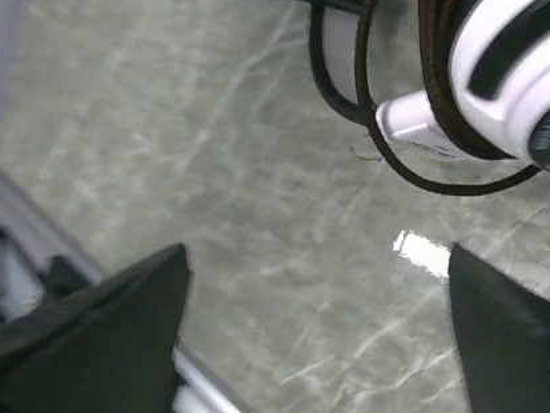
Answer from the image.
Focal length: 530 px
### Depth of point (37, 293) minus depth of point (413, 327)? Report lengths in m. Format: JSON
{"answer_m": 0.255}

### From the camera, how far is point (171, 327)? Report lengths in m. Format: JSON
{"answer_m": 0.137}

### How far does point (413, 327) sit from point (260, 4)? Report lengths in m. Format: JSON
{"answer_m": 0.241}

### Need depth of point (260, 4) from the camera. Report lengths in m. Format: JSON
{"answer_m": 0.368}

